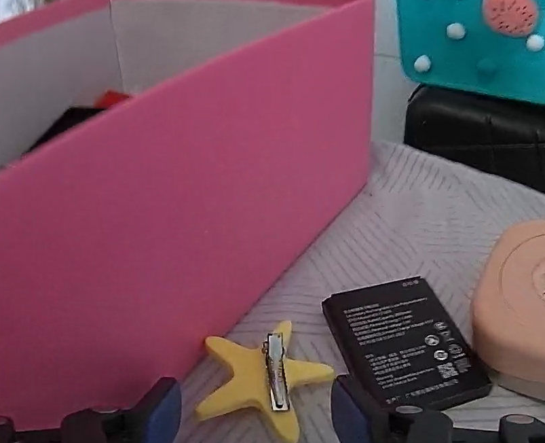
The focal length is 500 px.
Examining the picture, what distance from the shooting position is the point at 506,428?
8.3 centimetres

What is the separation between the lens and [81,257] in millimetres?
127

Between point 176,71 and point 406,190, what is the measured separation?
6.68 inches

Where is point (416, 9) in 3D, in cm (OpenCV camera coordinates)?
(22.0, -32.8, 70.5)

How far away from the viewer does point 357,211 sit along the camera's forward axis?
0.269 metres

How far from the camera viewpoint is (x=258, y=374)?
181mm

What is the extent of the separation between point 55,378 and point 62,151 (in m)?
0.065

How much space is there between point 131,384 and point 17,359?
5.2 centimetres

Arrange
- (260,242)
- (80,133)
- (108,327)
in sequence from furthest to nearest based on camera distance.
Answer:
(260,242) > (108,327) > (80,133)

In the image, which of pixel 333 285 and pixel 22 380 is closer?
pixel 22 380

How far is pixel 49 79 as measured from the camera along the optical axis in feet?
1.025

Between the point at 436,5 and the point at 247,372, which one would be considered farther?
the point at 436,5

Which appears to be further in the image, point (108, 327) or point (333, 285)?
point (333, 285)

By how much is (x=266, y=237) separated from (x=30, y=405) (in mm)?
115

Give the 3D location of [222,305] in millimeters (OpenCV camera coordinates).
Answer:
(-19, 33, 196)

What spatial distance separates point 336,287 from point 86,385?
121 mm

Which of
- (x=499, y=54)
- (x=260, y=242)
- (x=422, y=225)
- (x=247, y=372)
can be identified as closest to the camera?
(x=247, y=372)

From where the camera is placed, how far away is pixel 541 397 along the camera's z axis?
0.160 metres

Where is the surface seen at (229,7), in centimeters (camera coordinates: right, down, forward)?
(-2.4, -12.7, 27.9)

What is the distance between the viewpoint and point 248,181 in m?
0.185

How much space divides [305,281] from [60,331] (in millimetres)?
124

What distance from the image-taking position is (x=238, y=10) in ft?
0.906

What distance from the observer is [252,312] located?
0.215 metres
